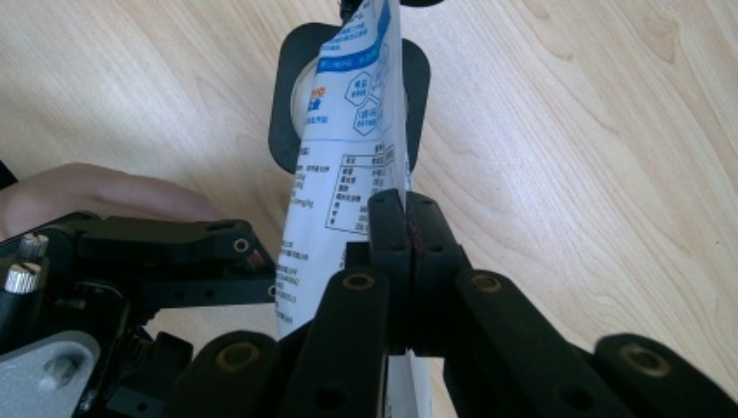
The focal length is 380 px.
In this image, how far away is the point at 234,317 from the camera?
0.894ft

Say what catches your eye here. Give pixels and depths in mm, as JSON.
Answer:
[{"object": "black-framed holder", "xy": [288, 105], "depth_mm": 181}]

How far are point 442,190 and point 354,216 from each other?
147 millimetres

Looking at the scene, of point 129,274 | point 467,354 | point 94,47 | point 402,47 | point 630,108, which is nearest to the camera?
point 467,354

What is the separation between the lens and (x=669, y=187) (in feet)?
0.93

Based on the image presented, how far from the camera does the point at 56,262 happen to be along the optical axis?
0.12m

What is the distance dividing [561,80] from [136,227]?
0.908 feet

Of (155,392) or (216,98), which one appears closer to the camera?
(155,392)

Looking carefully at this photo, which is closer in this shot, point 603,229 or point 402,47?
point 402,47

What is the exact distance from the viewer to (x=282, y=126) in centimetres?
18.1

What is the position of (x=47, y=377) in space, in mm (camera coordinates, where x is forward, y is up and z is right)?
(76, -34, -65)

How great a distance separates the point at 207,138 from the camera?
259 mm

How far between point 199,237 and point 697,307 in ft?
1.19

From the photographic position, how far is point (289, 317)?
14.1cm

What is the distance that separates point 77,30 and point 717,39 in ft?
1.46

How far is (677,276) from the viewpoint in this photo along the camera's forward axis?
0.955 ft

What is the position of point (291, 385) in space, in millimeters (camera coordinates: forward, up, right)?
(49, -23, -10)

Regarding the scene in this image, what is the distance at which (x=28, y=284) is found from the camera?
8.2cm
